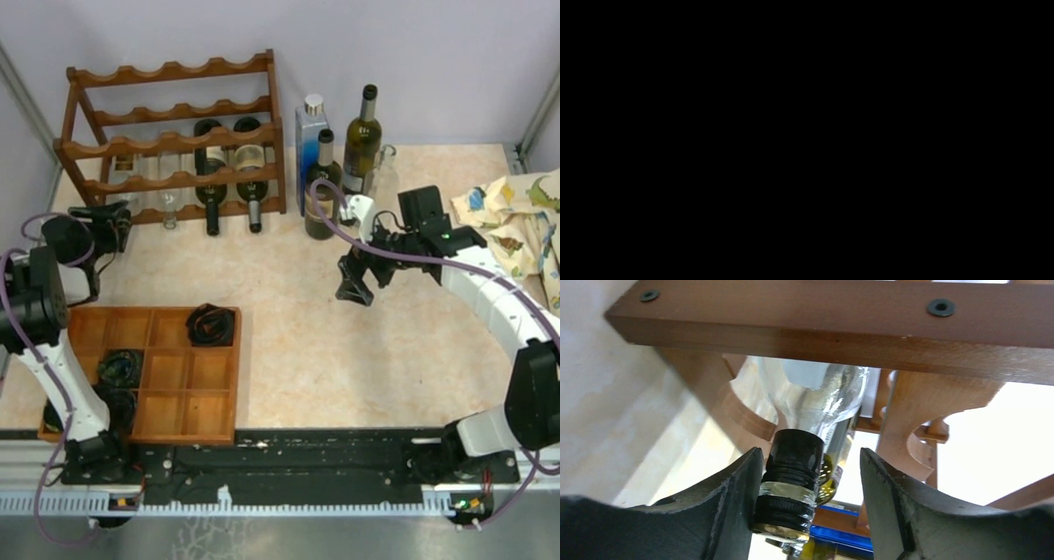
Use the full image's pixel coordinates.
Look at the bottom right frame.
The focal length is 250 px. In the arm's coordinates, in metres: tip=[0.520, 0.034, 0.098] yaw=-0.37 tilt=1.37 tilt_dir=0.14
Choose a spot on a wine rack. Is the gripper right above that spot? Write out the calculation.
Wine rack: pixel (793, 327)
Spot straight below the gripper: (695, 439)
Error right in the image ≈ -0.042 m, ignoring height (the point only appears right of the landing spot because of the viewpoint)
Error up in the image ≈ 0.070 m
Image right, in the arm's axes = (cos(yaw), sin(yaw)) = (cos(-0.37), sin(-0.37)) = (0.932, -0.362)
Image up, in the arm's axes = (-sin(yaw), cos(yaw)) = (0.362, 0.932)
Move = error right × image right + error up × image up = -0.042 × (0.932, -0.362) + 0.070 × (0.362, 0.932) = (-0.014, 0.080) m
Target = tip + move = (0.520, 0.034) + (-0.014, 0.080) = (0.506, 0.114) m
Length of the move = √((-0.014)² + 0.080²) = 0.081 m
Lined up (within 0.02 m)? 0.081 ≥ 0.02, so no
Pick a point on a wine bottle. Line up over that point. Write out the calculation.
Wine bottle: pixel (817, 391)
Spot straight below the gripper: (695, 439)
Error right in the image ≈ -0.003 m
Error up in the image ≈ 0.038 m
Image right, in the arm's axes = (cos(yaw), sin(yaw)) = (cos(-0.37), sin(-0.37)) = (0.932, -0.362)
Image up, in the arm's axes = (-sin(yaw), cos(yaw)) = (0.362, 0.932)
Move = error right × image right + error up × image up = -0.003 × (0.932, -0.362) + 0.038 × (0.362, 0.932) = (0.011, 0.037) m
Target = tip + move = (0.520, 0.034) + (0.011, 0.037) = (0.531, 0.071) m
Length of the move = √(0.011² + 0.037²) = 0.039 m
Lined up before the move (within 0.02 m)? 0.039 ≥ 0.02, so no
